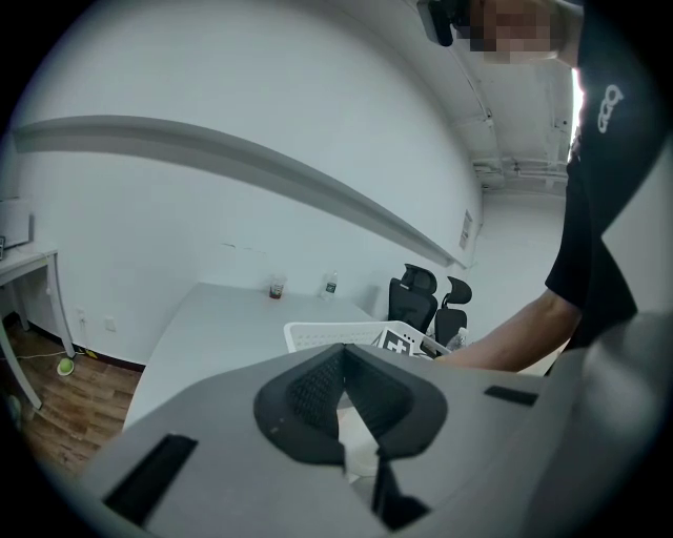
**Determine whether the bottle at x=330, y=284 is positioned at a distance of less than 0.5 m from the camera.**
no

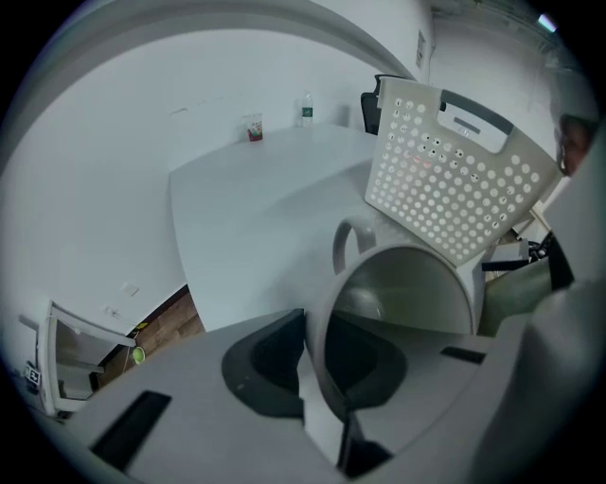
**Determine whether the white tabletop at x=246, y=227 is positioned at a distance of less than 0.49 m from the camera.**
yes

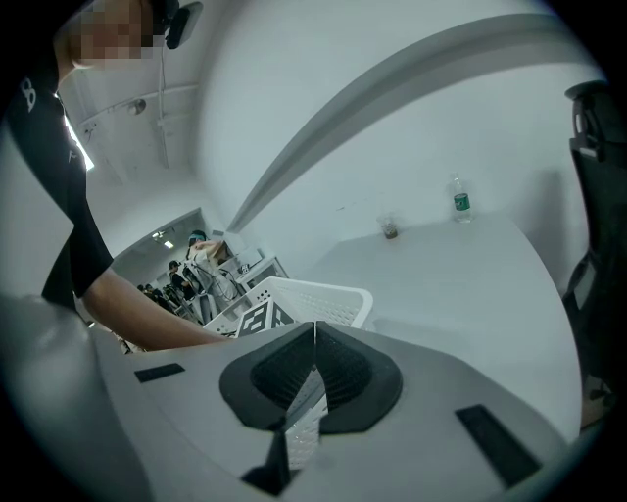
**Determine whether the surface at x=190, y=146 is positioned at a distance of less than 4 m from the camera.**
yes

